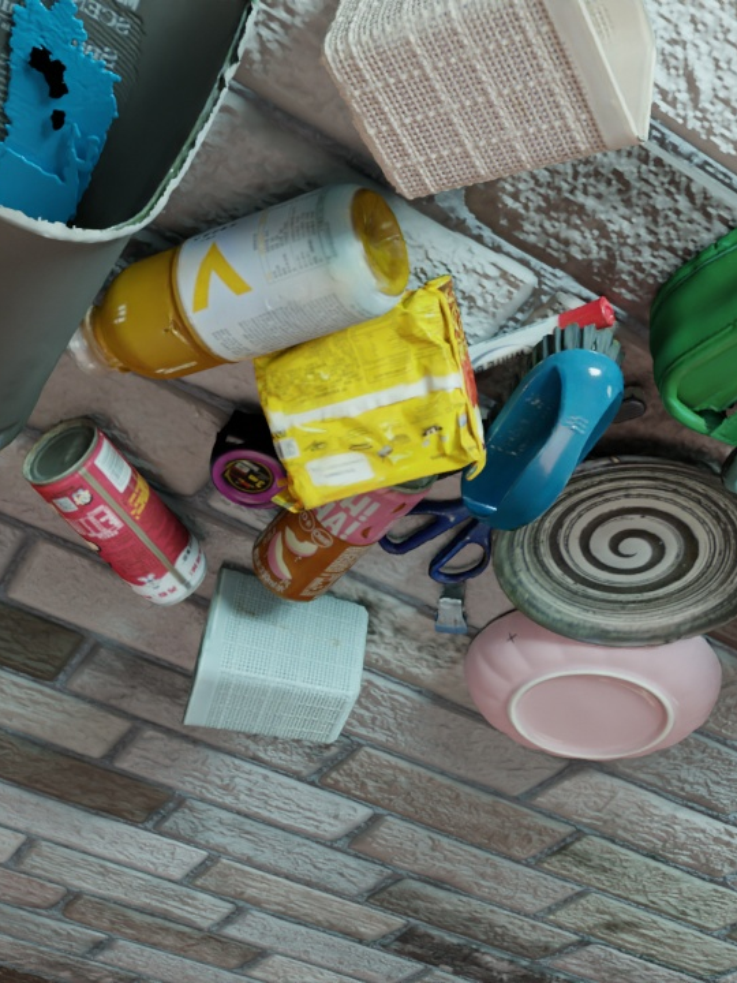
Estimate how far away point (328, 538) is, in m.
0.748
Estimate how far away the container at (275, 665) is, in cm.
88.7
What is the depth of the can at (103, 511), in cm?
80.4
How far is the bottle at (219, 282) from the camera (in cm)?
64.3
